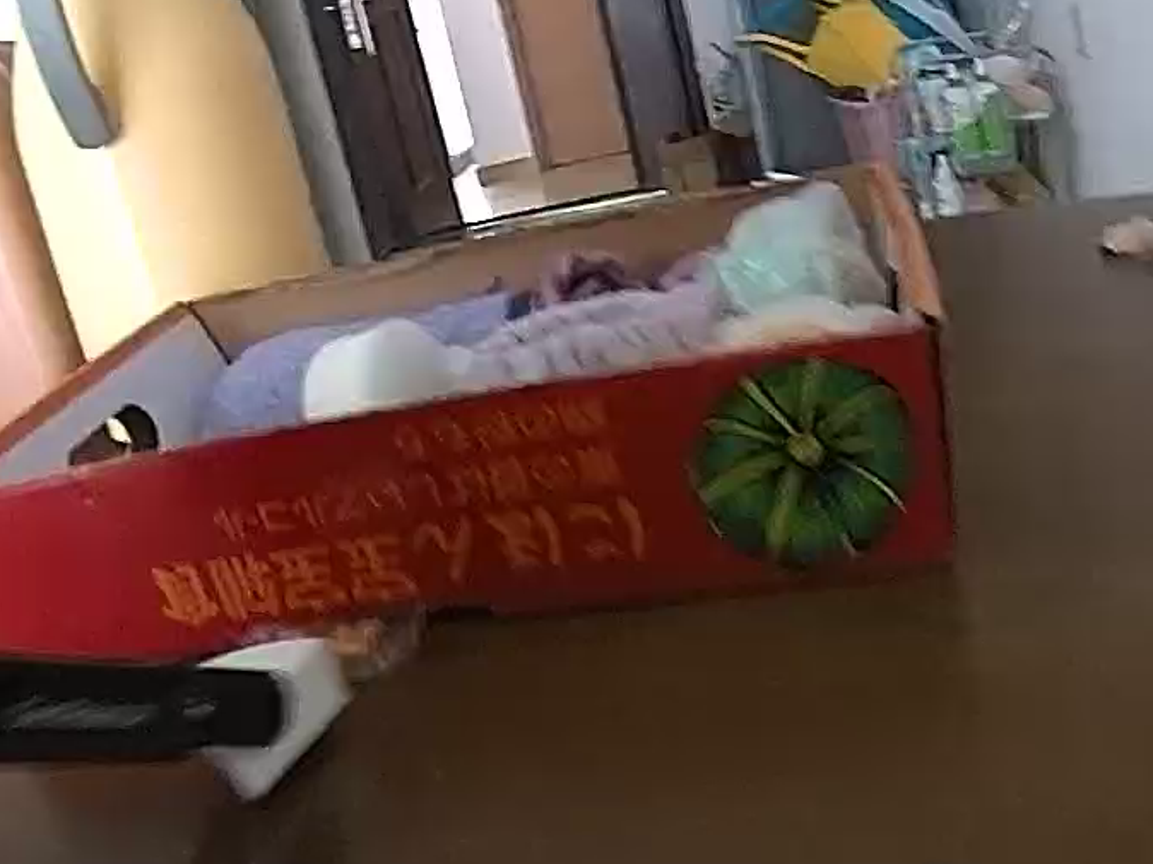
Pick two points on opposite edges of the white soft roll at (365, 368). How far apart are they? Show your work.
Actual span ≈ 5.3 cm
Endpoints: (304, 381), (447, 353)
Apparent span = √((447 − 304)² + (381 − 353)²) = 146 px
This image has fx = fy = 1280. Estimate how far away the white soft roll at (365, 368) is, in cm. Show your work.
Distance from the camera = focal length × actual span ÷ apparent span = 1280 × 5.3 ÷ 146 = 46.5 cm
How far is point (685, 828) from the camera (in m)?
0.26
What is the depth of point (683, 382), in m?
0.31
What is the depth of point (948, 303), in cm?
53.3
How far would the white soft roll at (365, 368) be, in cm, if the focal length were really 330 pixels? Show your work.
Distance from the camera = focal length × actual span ÷ apparent span = 330 × 5.3 ÷ 146 = 12.0 cm
